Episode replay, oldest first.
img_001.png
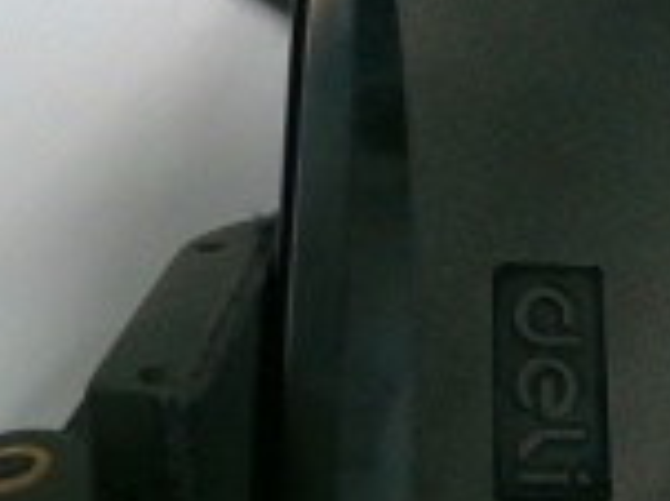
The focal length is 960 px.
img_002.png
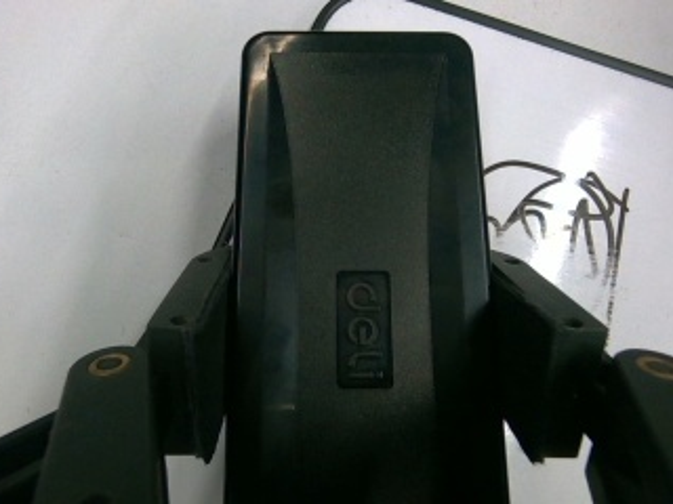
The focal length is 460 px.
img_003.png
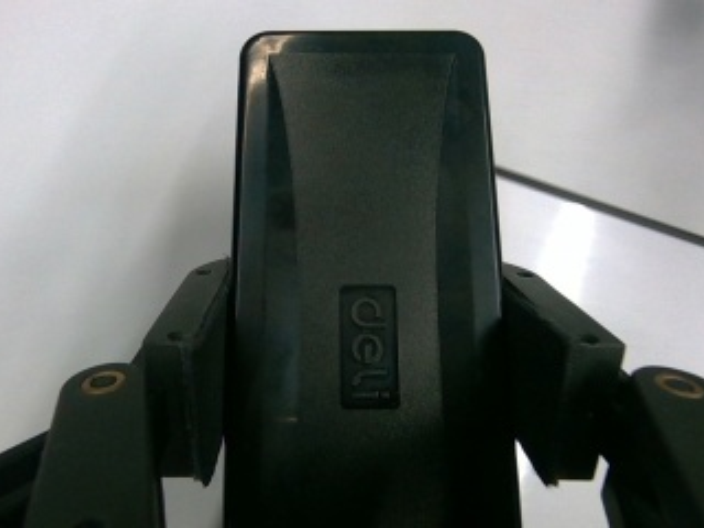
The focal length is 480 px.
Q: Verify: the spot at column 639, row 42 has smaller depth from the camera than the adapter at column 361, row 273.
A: No
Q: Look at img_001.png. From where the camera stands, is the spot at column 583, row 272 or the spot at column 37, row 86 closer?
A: Closer: the spot at column 583, row 272
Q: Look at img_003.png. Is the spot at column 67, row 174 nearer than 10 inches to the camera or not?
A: Yes
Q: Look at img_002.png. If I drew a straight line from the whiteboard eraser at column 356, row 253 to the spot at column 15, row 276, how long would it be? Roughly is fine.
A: ~4 inches
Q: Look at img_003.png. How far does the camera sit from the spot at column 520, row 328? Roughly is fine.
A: It's roughly 3 inches from the lens.
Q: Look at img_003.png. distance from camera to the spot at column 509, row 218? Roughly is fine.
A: About 6 inches.
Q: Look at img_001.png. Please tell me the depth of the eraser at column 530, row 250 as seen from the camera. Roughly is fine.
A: That's 3 inches.
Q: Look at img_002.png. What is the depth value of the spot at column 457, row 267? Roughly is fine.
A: 3 inches from the camera.
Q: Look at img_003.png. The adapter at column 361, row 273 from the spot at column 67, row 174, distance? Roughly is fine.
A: They're about 5 inches apart.
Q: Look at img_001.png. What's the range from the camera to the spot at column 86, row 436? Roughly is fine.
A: The depth is 3 inches.
